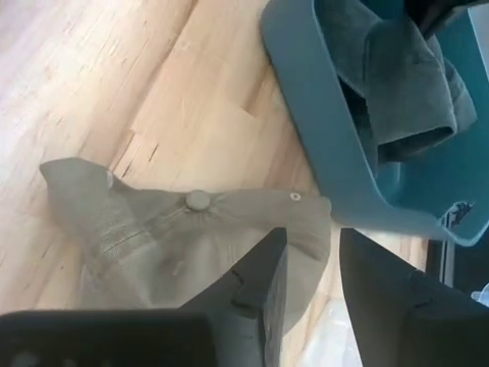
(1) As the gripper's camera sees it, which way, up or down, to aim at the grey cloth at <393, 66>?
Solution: Up.
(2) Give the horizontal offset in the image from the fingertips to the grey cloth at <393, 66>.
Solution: Right by 3.1 in.
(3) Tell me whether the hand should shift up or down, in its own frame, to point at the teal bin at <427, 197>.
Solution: Down.
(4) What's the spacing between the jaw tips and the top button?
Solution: 5.4 in.
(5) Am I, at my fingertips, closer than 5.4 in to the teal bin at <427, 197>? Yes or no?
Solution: No.
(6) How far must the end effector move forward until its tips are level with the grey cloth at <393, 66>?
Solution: 7.5 in.
